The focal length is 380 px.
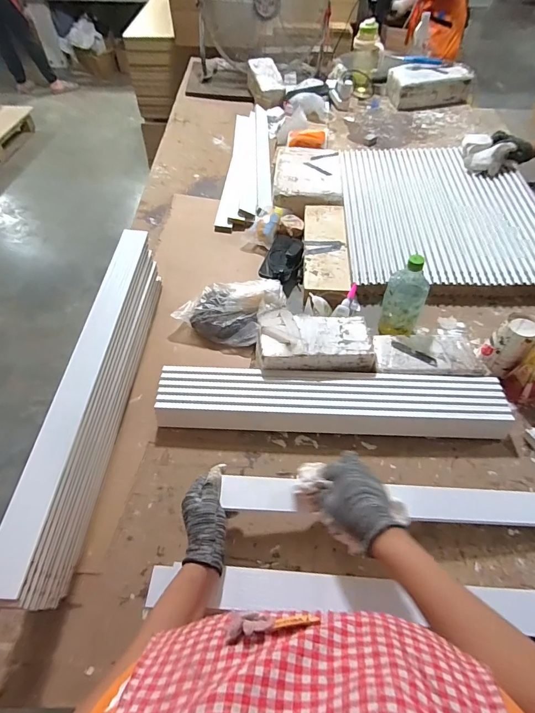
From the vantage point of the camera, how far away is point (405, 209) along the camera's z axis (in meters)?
1.123

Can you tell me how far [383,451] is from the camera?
27.83 inches

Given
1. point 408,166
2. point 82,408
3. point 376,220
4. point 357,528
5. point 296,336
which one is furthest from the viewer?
point 408,166

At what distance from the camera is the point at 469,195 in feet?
3.758

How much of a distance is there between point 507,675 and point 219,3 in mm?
2263

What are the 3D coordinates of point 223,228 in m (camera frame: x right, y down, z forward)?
(-0.130, -0.373, 1.104)

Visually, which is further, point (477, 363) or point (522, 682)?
point (477, 363)

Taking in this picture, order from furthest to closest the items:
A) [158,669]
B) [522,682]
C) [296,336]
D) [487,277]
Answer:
[487,277], [296,336], [522,682], [158,669]

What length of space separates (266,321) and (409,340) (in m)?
0.304

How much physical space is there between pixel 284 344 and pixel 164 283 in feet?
1.326

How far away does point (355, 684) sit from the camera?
0.708 feet

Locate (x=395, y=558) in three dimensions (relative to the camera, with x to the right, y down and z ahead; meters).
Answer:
(0.148, 0.233, 0.437)

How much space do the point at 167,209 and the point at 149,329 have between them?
0.488m

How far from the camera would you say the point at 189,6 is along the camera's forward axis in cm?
184.7

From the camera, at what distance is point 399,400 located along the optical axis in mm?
731

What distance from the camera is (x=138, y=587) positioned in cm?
57.3

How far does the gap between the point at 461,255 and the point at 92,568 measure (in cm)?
104.2

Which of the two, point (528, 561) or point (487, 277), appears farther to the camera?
point (487, 277)

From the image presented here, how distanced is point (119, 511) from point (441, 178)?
4.195ft

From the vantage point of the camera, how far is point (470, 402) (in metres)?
0.722

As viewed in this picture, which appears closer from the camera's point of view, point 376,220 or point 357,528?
point 357,528

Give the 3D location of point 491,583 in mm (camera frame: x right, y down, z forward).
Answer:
(342, 346, 577)

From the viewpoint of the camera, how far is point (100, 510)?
0.631m
